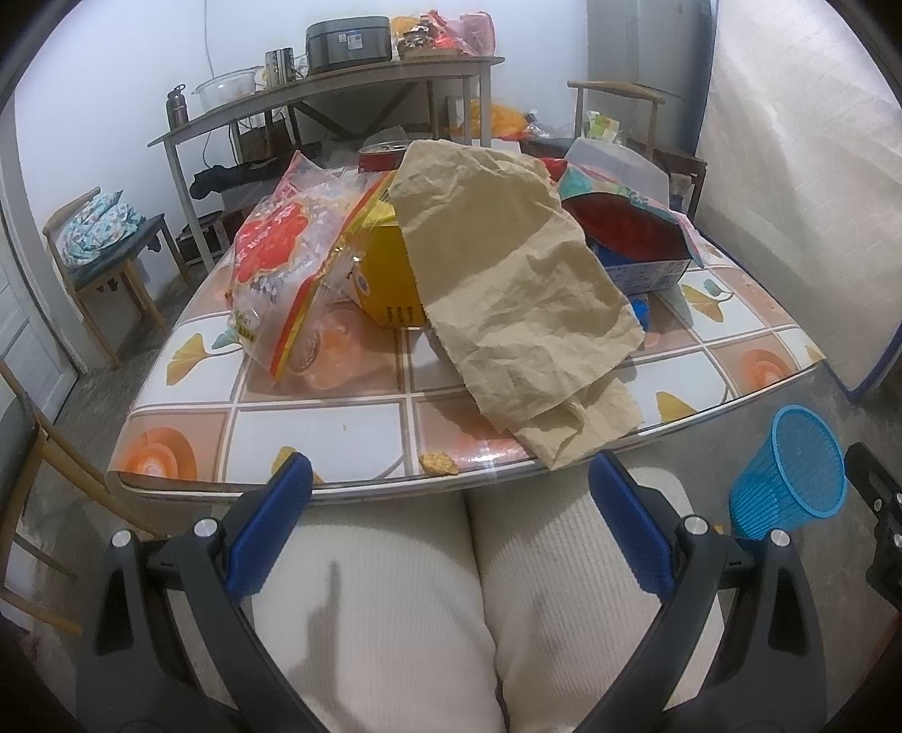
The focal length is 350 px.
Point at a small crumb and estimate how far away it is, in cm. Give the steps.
Pixel: (437, 464)
Endpoints: (421, 465), (457, 463)
Apparent span = sqrt((457 - 421)^2 + (465 - 463)^2) = 36 px
Actual span: about 1.7 cm
Depth = focal length * actual span / apparent span = 350 * 1.7 / 36 = 16.5 cm
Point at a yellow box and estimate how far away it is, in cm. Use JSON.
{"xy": [389, 277], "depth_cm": 20.2}
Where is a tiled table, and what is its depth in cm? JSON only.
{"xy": [316, 418], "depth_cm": 17.1}
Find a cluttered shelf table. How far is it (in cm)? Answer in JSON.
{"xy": [339, 85], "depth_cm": 75.1}
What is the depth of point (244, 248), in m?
0.179
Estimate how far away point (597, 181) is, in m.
0.196
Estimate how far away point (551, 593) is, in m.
0.152
